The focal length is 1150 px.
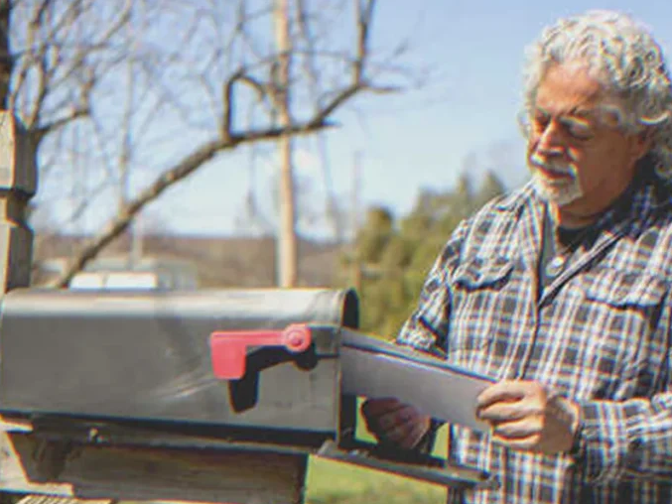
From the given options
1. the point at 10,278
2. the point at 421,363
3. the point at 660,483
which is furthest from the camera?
the point at 10,278

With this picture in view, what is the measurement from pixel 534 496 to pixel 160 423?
67 centimetres

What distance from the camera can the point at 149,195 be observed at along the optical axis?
5.77 m

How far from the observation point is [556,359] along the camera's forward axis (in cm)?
188

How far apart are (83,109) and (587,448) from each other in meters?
4.39

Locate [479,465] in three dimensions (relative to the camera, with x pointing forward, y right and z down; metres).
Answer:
(1.97, 0.25, 0.37)

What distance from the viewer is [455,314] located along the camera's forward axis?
82.5 inches

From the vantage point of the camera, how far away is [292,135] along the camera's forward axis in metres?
6.22

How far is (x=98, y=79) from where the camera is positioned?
18.7 ft

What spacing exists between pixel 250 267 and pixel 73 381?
37.4 meters

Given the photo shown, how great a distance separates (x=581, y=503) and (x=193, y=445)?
0.66 m

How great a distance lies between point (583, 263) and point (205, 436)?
0.72 metres

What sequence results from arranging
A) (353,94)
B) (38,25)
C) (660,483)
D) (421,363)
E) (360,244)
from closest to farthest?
(421,363) < (660,483) < (38,25) < (353,94) < (360,244)

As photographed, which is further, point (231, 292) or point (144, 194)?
point (144, 194)

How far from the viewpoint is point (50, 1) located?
5.17 m

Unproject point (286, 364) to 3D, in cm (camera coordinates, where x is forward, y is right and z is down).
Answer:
(148, -6, 14)

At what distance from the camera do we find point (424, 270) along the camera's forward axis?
27.6m

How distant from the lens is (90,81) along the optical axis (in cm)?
565

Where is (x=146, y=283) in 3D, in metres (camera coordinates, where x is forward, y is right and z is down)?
(19.47, -3.17, 0.52)

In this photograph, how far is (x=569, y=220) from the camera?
6.53ft

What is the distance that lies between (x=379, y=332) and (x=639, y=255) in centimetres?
2810

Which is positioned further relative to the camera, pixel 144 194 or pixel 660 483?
pixel 144 194

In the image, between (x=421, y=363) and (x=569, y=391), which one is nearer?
(x=421, y=363)
